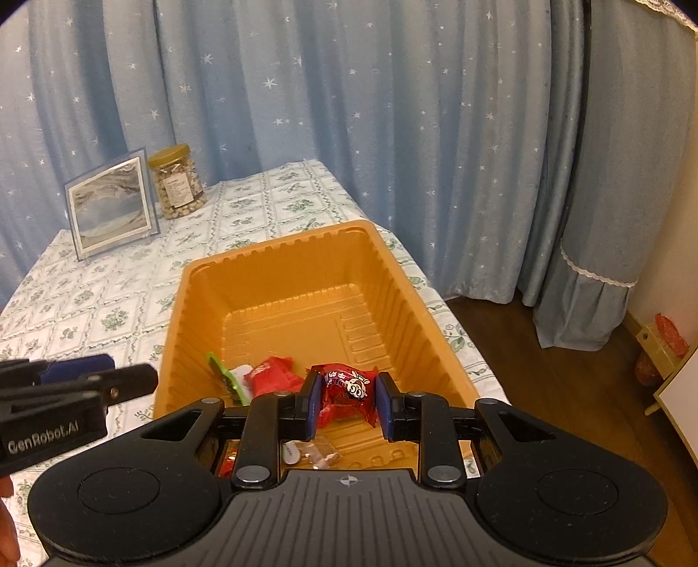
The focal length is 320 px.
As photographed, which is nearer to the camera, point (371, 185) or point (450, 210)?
point (371, 185)

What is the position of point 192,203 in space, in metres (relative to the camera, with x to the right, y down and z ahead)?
(-0.318, -0.202, 0.591)

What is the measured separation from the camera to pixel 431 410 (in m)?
0.085

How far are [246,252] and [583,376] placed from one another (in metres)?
1.322

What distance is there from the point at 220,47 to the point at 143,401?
2.528ft

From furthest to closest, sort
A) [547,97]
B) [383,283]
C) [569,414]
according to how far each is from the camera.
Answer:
[569,414] → [547,97] → [383,283]

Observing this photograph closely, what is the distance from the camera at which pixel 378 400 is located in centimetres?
12.0

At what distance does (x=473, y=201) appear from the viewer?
109.1cm

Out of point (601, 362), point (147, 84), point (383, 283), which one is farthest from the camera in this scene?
point (601, 362)

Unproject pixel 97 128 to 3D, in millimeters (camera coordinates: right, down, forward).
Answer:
(-645, -449, 560)

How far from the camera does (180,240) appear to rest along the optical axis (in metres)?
0.509

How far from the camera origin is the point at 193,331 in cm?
28.0

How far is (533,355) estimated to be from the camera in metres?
1.157

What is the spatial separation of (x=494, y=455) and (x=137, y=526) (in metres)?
0.075

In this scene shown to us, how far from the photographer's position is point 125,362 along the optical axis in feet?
1.030

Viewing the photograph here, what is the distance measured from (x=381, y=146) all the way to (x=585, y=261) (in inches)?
31.02

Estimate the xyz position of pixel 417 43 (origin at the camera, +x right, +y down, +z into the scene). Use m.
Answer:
(0.170, -0.637, 0.603)

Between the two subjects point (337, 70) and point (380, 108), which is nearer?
point (337, 70)

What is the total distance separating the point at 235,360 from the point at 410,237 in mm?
824

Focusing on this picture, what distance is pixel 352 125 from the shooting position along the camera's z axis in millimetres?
795

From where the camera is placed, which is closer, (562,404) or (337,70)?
(337,70)

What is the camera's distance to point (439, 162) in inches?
32.42

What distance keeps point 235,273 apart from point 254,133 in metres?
0.553
